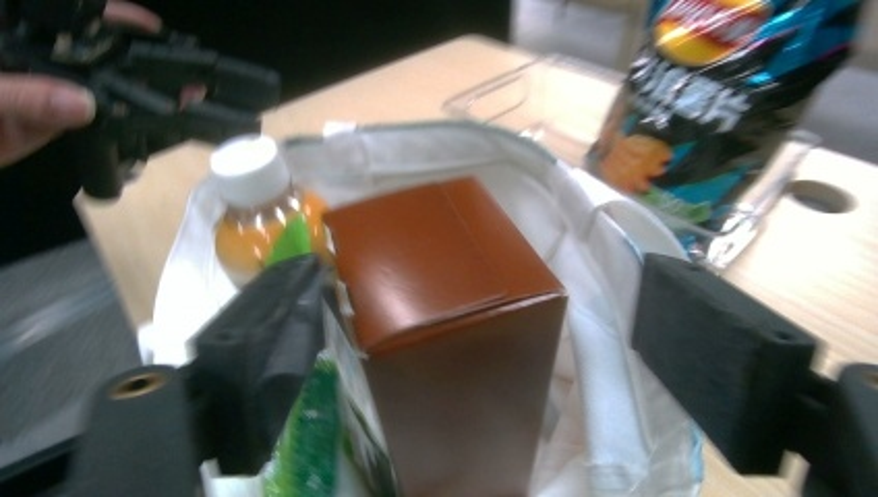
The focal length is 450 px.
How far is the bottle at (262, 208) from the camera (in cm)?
20.7
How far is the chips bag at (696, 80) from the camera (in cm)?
28.5
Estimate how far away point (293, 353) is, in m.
0.079
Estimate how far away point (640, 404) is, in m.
0.159
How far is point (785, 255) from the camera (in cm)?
35.0
